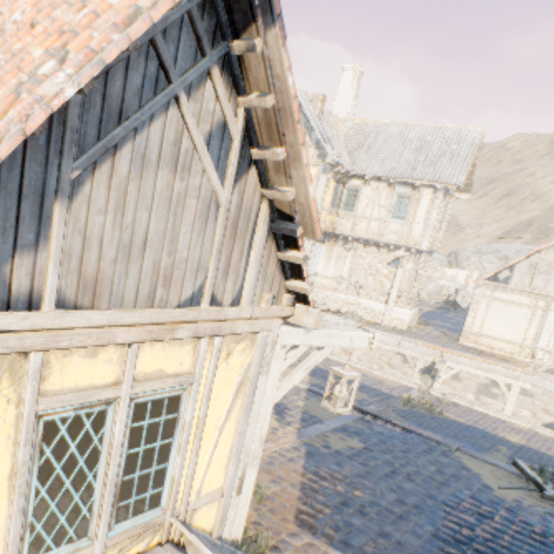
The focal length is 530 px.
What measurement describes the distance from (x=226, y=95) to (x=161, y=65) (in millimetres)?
679

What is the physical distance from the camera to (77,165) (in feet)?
10.6

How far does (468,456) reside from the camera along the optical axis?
1168 centimetres

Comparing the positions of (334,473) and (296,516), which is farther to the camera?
(334,473)

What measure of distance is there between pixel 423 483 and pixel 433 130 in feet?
74.6

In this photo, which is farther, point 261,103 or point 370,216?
point 370,216

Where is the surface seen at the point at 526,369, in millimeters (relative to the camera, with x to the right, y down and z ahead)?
(9637, 3843, 23109)

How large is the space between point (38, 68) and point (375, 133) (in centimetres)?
2836

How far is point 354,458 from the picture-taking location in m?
10.1

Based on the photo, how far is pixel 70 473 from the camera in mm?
3690

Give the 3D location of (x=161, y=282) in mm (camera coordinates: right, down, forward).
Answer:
(-929, 53, 4130)

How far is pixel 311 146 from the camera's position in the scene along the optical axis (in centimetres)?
2630

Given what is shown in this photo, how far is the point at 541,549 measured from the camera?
837 cm

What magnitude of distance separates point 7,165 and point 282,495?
663 cm

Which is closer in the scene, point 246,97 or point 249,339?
point 246,97

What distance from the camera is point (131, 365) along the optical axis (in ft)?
13.0

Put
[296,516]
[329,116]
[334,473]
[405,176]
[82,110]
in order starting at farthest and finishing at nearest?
[329,116], [405,176], [334,473], [296,516], [82,110]

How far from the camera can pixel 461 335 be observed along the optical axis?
89.6 feet

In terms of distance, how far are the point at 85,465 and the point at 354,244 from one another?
2627cm

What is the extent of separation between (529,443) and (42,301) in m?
13.5

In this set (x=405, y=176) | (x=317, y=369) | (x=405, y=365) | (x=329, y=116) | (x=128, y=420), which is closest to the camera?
(x=128, y=420)

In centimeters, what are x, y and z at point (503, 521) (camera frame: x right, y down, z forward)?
(357, 400, 900)

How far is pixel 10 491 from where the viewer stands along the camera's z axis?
3263mm
